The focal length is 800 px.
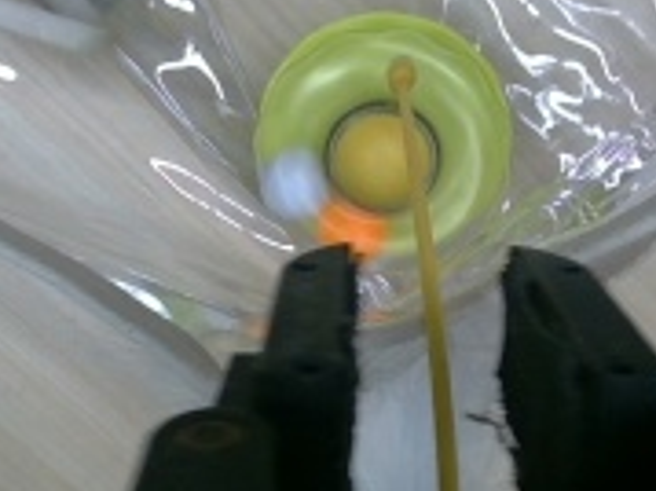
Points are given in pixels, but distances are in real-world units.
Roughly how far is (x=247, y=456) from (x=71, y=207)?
0.262m

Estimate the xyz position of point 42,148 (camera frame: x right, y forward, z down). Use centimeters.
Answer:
(-10.8, 30.7, -3.7)

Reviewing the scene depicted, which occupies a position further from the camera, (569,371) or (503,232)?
(503,232)

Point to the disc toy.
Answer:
(382,137)

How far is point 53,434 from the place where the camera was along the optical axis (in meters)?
0.333

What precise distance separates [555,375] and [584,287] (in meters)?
0.017

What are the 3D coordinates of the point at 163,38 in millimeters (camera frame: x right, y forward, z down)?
(-61, 300, -77)

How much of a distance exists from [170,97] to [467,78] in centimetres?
11.3

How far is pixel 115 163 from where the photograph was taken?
1.017ft

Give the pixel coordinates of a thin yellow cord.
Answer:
(445,430)

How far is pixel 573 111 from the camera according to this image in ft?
1.020

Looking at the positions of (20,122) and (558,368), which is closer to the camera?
(558,368)

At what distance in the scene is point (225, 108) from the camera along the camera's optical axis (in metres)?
0.307

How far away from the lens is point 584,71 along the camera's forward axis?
1.011 feet

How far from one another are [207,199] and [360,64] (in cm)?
8.9

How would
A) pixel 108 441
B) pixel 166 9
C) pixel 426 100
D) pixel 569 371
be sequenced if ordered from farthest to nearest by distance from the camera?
pixel 108 441, pixel 166 9, pixel 426 100, pixel 569 371

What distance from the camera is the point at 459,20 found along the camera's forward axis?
0.993 feet

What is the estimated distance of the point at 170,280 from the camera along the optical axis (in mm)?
321

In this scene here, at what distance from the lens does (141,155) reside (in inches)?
12.19
